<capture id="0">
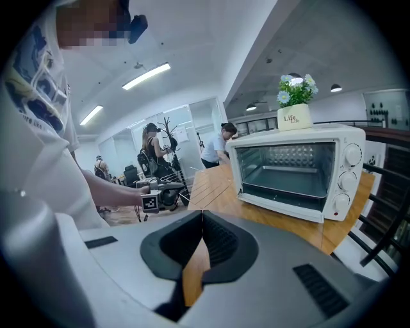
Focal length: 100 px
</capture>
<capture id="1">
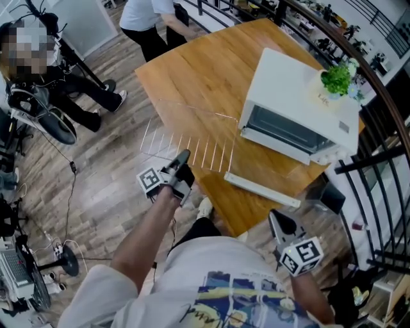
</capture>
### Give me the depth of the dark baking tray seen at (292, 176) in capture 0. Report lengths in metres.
0.33

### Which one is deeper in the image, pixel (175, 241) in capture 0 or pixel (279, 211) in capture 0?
pixel (279, 211) in capture 0

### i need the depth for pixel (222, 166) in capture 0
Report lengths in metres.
0.99

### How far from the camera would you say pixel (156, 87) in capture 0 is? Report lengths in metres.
2.50

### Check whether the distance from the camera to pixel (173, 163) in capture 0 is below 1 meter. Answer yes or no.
no

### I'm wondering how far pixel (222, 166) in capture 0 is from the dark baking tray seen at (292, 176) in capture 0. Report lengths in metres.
0.69

